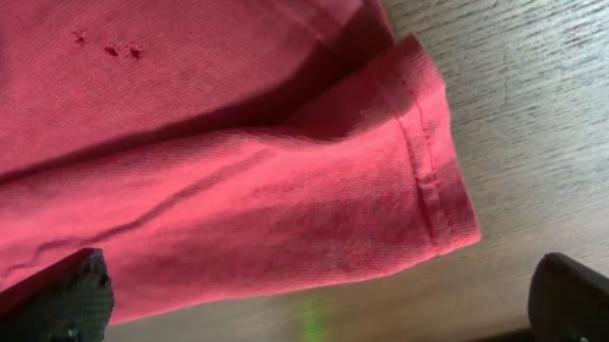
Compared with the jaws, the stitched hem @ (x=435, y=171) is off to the right.
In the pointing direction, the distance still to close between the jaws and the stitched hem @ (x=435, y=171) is 2.0 in.
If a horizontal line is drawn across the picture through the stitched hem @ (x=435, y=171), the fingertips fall below it.
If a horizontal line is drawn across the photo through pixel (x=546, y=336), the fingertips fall above it.
